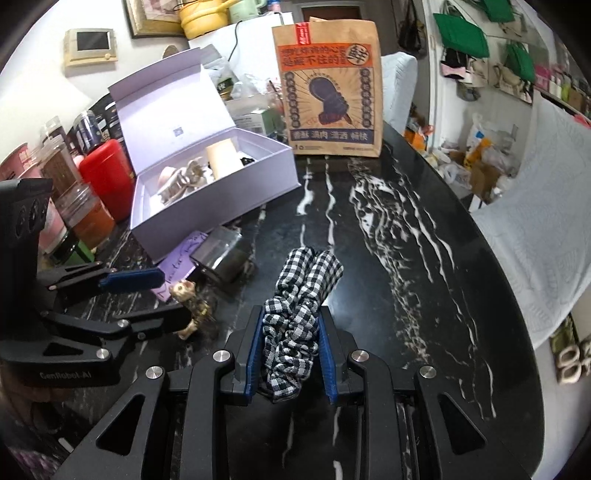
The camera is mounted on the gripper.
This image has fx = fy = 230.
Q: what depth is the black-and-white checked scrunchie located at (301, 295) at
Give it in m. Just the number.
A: 0.114
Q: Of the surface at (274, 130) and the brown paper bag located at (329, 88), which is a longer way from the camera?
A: surface at (274, 130)
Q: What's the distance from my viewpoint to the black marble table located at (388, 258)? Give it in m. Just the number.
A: 0.197
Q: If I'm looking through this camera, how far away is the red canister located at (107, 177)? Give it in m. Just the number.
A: 0.296
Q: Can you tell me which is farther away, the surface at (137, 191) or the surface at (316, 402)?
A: surface at (137, 191)
